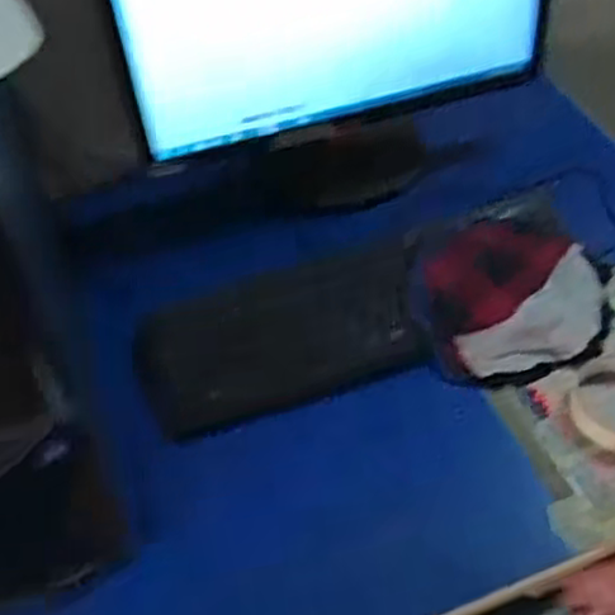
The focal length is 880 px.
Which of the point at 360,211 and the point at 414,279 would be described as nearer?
the point at 414,279

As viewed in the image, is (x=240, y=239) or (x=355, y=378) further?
(x=240, y=239)

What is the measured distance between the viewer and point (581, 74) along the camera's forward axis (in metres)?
1.22

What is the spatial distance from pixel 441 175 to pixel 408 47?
0.524 feet

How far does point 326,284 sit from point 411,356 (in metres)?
0.12

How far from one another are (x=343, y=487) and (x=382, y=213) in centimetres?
32.5

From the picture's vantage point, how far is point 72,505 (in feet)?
2.47

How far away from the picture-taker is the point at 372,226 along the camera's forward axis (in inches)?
40.13

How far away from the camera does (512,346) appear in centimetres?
83.3

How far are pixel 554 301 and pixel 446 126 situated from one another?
0.25 m

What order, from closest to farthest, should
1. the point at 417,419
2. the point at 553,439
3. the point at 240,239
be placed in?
1. the point at 553,439
2. the point at 417,419
3. the point at 240,239

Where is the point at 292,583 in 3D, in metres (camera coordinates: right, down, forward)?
(-0.015, 0.259, 0.836)

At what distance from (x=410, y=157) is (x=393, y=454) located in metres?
0.34

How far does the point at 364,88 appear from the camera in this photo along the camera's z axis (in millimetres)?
932

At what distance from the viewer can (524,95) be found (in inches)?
38.88

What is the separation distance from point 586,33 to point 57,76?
71.3cm

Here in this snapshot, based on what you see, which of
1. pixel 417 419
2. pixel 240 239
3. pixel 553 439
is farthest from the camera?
pixel 240 239

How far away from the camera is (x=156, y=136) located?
896 mm

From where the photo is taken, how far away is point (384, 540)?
0.86 meters

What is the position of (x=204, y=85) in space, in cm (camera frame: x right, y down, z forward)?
(-10.2, -22.1, 86.8)

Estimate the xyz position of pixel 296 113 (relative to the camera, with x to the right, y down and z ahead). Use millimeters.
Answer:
(-12, -206, 929)

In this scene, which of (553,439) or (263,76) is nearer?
(553,439)

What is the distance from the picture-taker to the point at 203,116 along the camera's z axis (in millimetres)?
891
